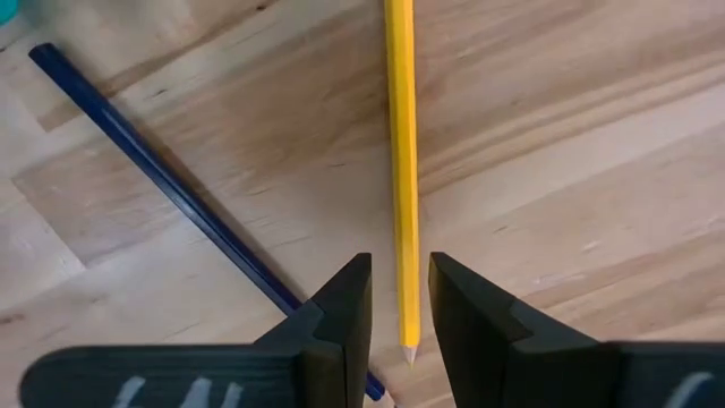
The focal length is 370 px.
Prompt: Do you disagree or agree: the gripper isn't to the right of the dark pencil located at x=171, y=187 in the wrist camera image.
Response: disagree

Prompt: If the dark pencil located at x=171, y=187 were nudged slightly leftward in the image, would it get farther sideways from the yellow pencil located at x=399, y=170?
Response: yes

